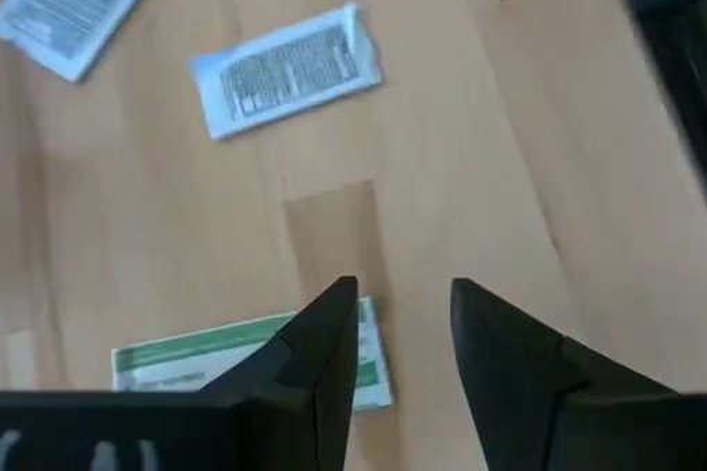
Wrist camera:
Question: What horizontal-and-vertical displacement aligns the gripper with the green-and-white strip packet? I need it in inches. Answer in a sentence.
Answer: That's 2.9 in left and 1.4 in down.

Question: Along the approach direction, how far must the gripper still advance to reach the green-and-white strip packet? I need it in inches. Tell me briefly.
Answer: Approximately 0.9 in.

